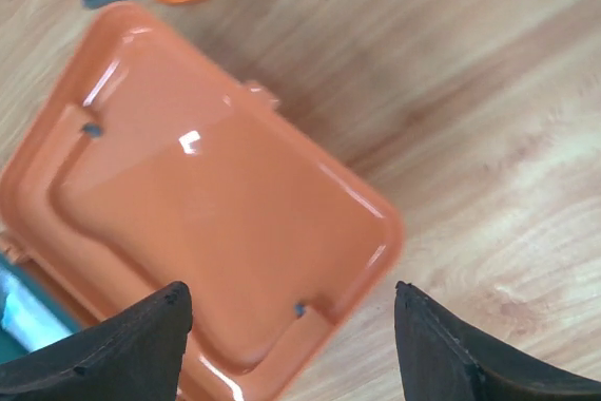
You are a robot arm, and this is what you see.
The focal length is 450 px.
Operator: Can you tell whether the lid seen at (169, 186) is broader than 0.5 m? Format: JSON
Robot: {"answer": false}
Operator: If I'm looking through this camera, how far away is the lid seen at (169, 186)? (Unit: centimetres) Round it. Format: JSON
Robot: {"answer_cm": 27}
